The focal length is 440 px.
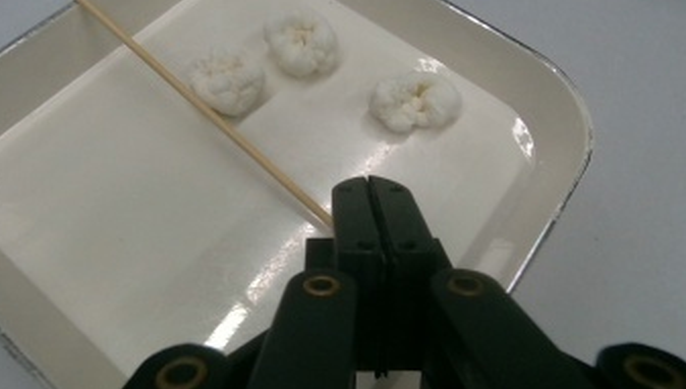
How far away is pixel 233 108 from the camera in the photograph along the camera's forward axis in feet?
0.434

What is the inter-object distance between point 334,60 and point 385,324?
0.322ft

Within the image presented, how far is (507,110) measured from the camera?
14.7cm

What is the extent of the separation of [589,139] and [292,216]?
0.086 metres

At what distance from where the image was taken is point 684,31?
174 mm

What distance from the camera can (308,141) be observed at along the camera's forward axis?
137mm

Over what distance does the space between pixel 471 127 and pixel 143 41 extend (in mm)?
114

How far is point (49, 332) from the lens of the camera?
0.102m

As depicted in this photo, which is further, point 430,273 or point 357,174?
point 357,174

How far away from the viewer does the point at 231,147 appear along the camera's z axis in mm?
134

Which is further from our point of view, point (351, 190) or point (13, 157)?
point (13, 157)

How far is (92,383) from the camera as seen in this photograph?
0.097 metres

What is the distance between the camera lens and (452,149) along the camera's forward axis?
140 millimetres

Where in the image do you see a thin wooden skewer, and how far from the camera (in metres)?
(206,110), 0.134 metres

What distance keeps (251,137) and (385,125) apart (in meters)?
0.042

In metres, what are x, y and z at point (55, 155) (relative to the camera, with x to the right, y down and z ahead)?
(-0.087, -0.012, 0.128)

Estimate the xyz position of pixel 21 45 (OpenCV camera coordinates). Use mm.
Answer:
(-94, -44, 123)
